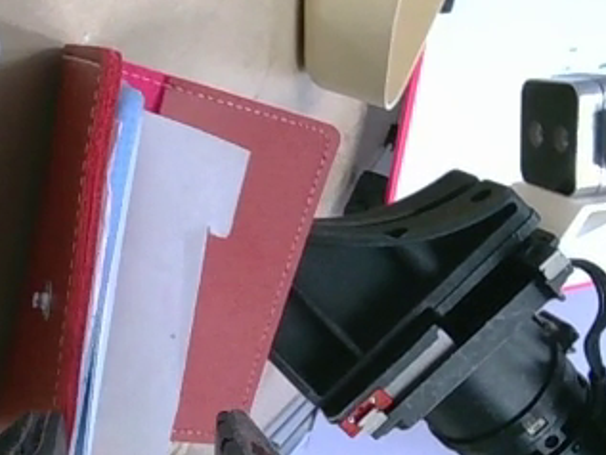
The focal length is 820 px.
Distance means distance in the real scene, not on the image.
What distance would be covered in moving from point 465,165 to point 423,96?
7.4 centimetres

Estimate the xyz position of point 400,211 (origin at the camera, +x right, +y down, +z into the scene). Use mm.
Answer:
(35, -5, 314)

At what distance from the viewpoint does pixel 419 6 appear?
453 mm

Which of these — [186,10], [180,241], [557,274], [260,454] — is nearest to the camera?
[260,454]

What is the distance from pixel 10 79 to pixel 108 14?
0.139ft

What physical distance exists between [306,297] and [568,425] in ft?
0.37

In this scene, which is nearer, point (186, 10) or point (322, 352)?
point (186, 10)

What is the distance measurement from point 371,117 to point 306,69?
23.0cm

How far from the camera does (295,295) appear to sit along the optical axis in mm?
296

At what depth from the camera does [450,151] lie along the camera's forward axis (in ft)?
2.02

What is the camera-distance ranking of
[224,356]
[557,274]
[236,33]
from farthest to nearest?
[236,33] > [557,274] > [224,356]

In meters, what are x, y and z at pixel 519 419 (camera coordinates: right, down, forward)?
(0.077, 0.070, 0.307)

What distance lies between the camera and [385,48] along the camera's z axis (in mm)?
359

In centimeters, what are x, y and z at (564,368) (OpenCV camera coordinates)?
(9.6, 5.3, 32.1)

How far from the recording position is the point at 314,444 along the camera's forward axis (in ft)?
2.81

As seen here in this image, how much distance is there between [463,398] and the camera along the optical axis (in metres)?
0.30

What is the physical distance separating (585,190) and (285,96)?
0.14 metres

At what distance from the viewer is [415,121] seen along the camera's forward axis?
1.930ft

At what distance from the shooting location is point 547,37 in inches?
23.93

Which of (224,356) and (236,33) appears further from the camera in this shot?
(236,33)

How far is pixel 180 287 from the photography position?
0.608ft

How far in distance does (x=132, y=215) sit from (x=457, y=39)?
0.43 m
